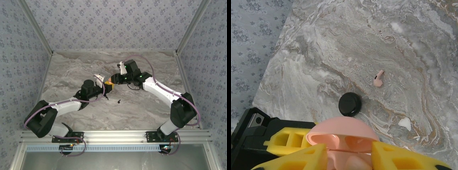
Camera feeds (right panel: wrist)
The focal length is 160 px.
**How far is the round black disc seen at (350, 103) in front of your fingers, counting only the direction they point in cm? Tell me briefly.**
Something like 18.9 cm.

**How big is the sideways gap from the hand to the round black disc seen at (350, 103), and which way in cm? Tell me briefly.**
Probably 0.5 cm right.

